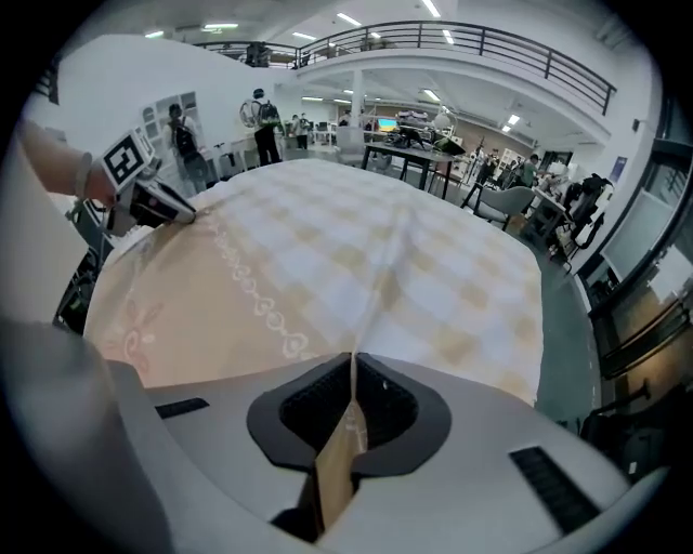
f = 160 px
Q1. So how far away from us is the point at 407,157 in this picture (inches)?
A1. About 38.4 inches.

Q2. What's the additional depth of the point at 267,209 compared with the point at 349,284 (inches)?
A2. About 3.1 inches.

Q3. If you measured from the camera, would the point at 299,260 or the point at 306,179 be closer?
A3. The point at 299,260.

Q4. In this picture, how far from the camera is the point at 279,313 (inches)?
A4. About 5.1 inches.

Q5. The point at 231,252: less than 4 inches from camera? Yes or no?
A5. No.

